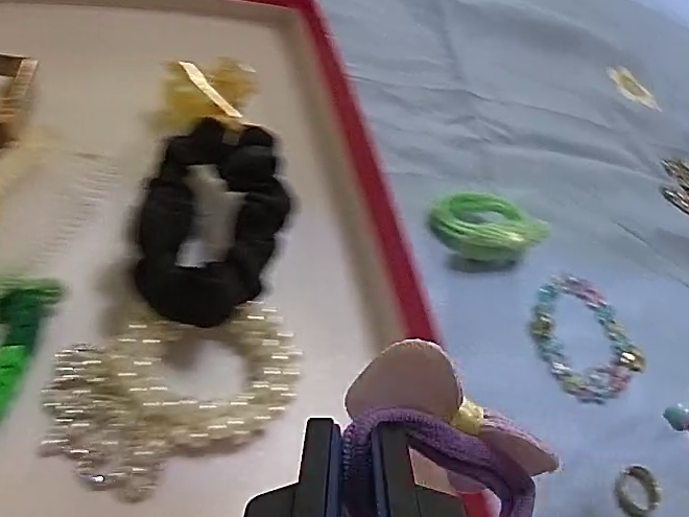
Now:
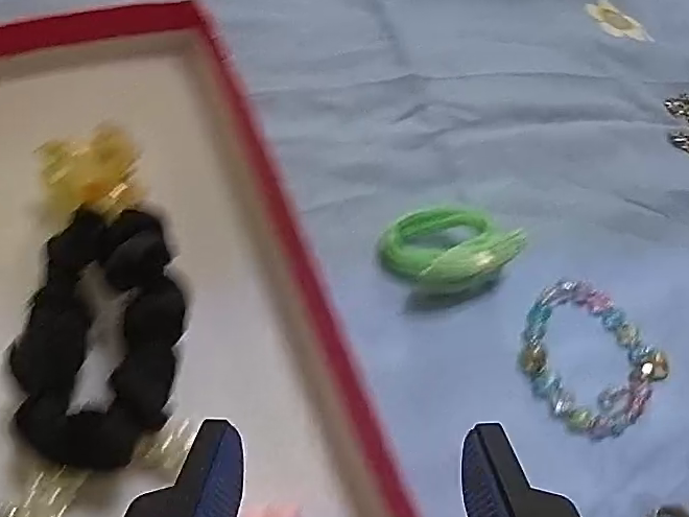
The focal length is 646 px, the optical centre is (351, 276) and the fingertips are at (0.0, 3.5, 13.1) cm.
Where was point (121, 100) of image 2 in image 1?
[227, 49]
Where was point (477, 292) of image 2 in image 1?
[501, 266]
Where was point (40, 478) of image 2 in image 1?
[134, 328]
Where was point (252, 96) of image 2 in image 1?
[346, 73]
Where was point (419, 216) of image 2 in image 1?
[464, 197]
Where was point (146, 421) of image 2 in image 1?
[247, 285]
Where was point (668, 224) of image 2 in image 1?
[653, 254]
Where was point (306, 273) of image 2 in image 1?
[383, 217]
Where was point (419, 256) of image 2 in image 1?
[462, 225]
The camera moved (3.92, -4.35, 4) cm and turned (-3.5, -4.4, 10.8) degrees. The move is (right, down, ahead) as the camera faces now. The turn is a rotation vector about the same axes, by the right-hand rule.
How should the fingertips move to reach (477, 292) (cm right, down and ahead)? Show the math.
Match in image 1: (501, 266)
Lens distortion: small
With the camera's turn undone = (501, 266) rotated by (3.5, 4.4, -10.8) degrees = (546, 193)
Disparity in y = 193 - 292 = -99 px
Pixels from centre = 193 - 276 = -83 px
Depth = (focal length * move down - pixels from centre * move ahead) / disparity = (646 * (-4.35) - (-83) * 4) / (-99) = (-2810.1 - (-332)) / (-99) = -2478.1 / (-99) = 25.0 cm
Right of the camera = (x - centre x) * depth / focal length = (477 - 351) * 25.0 / 646 = 4.9 cm
Down from the camera = (y - centre y) * depth / focal length = (292 - 276) * 25.0 / 646 = 0.6 cm
From the fingertips = (right, down, depth) - fingertips = (4.9, 0.6, 25.0) - (0.0, 3.5, 13.1) = (4.9, -2.9, 11.9) cm
Would the fingertips close on that exact spot? no
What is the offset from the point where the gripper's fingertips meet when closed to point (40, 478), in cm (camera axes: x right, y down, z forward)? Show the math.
Match in image 1: (134, 328)
Lens distortion: too large to triangulate
Estimated depth ~ 16.5 cm
Right of the camera ~ -9.0 cm
Down from the camera ~ 5.9 cm
From the fingertips = (right, down, depth) - fingertips = (-9.0, 5.9, 16.5) - (0.0, 3.5, 13.1) = (-9.0, 2.4, 3.4) cm
Would the fingertips close on that exact spot? no
